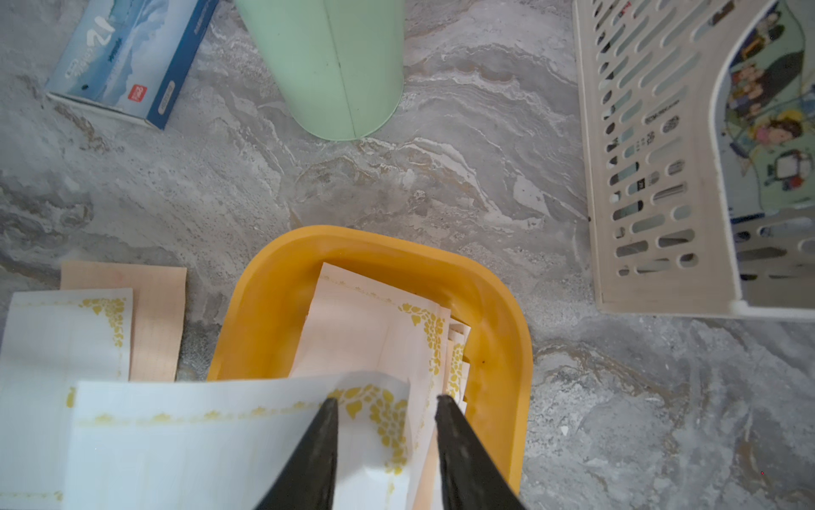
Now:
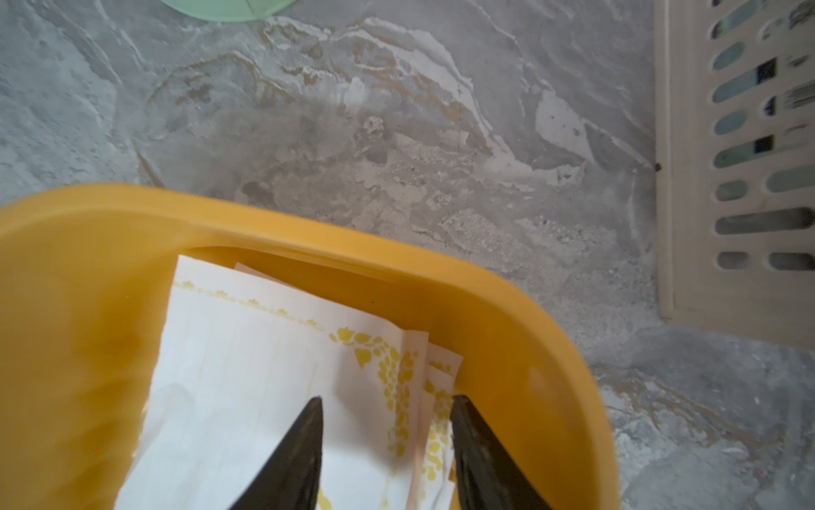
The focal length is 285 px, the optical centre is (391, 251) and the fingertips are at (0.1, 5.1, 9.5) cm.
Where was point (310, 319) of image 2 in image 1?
[387, 298]
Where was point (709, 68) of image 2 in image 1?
[607, 166]
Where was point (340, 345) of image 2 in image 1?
[404, 312]
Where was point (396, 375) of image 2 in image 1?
[434, 329]
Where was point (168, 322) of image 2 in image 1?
[315, 296]
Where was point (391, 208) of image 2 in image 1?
[429, 241]
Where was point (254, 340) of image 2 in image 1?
[357, 309]
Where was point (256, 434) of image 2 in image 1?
[357, 362]
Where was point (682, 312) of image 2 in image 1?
[607, 304]
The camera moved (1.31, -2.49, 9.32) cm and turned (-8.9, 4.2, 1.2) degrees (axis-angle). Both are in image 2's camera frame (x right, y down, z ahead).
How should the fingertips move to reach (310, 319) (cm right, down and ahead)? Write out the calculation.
Same point in image 1: (387, 298)
Lens distortion: small
With the camera's turn undone = (387, 298) rotated by (8.9, -4.2, -1.2) degrees = (367, 254)
Shift in y = 254 - 319 = -65 px
Pixels from centre = 254 - 251 = 3 px
Depth = (focal length × move down - pixels from centre × move ahead) / shift = (285 × (-2.49) - 3 × 9.32) / (-65) = (-709.65 - 27.96) / (-65) = -737.61 / (-65) = 11.3 cm
Right of the camera ≈ -3.3 cm
Down from the camera ≈ 2.5 cm
Offset = (right, down, depth) - fingertips = (-3.3, 2.5, 11.3) - (0.1, 5.1, 9.5) = (-3.4, -2.6, 1.8) cm
Is that point where the fingertips would close? no
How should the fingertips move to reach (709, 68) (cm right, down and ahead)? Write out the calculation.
Same point in image 1: (607, 166)
Lens distortion: small
With the camera's turn undone = (607, 166) rotated by (8.9, -4.2, -1.2) degrees = (585, 117)
Shift in x = 585 - 709 = -124 px
Pixels from centre = 585 - 391 = 194 px
Depth = (focal length × move right - pixels from centre × move ahead) / shift = (285 × 1.31 - 194 × 9.32) / (-124) = (373.35 - 1808.08) / (-124) = -1434.73 / (-124) = 11.6 cm
Right of the camera ≈ 13.1 cm
Down from the camera ≈ -7.0 cm
Offset = (right, down, depth) - fingertips = (13.1, -7.0, 11.6) - (0.1, 5.1, 9.5) = (13.0, -12.1, 2.1) cm
Is that point where the fingertips would close? no
